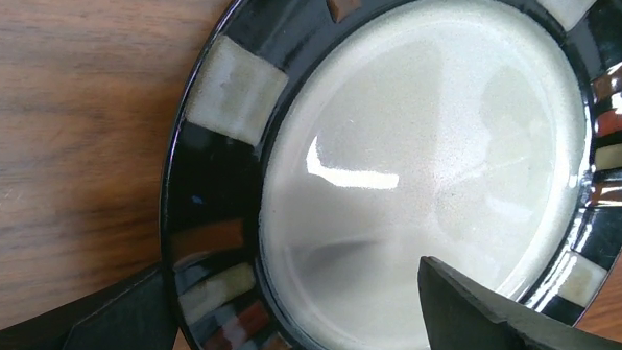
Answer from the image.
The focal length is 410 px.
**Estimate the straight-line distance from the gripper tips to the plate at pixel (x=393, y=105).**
6.8cm in a straight line.

